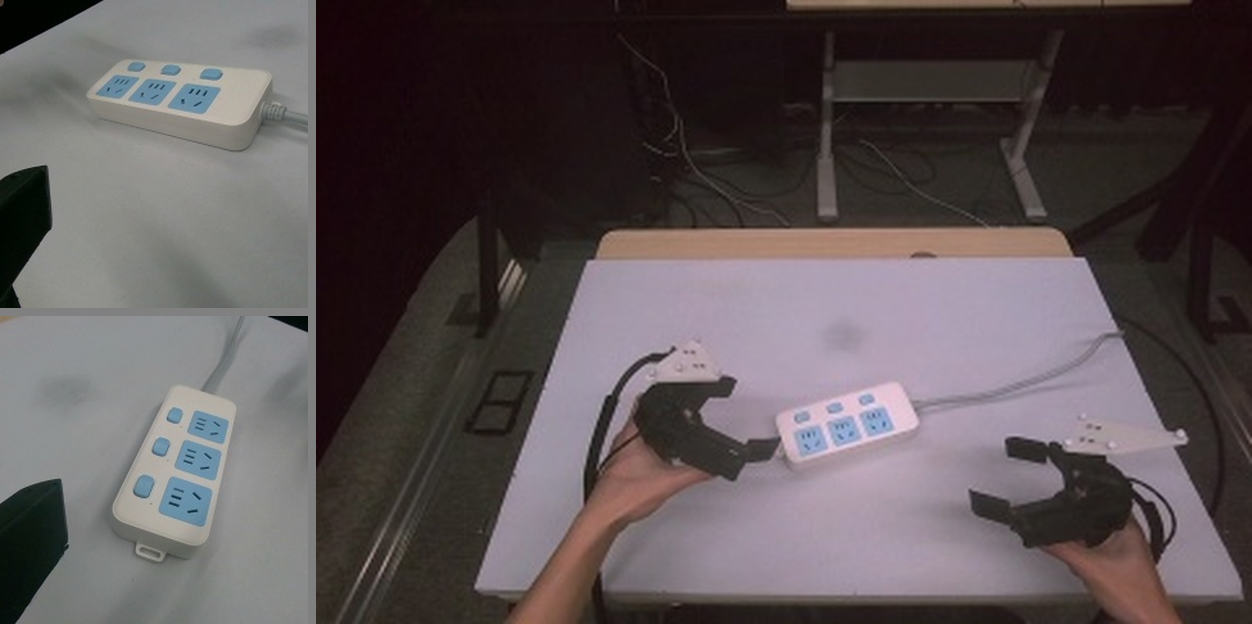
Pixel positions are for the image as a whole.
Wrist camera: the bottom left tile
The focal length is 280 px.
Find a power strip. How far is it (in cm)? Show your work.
Location: (176, 473)
Opposite edges: (133, 462), (219, 489)
Apparent size = sqrt((219 - 133)^2 + (489 - 462)^2) = 90 px
Actual size: about 7.1 cm
Distance = focal length * actual size / apparent size = 280 * 7.1 / 90 = 22.1 cm
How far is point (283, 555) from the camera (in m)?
0.224
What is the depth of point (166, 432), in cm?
24.6
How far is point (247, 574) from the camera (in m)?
0.210
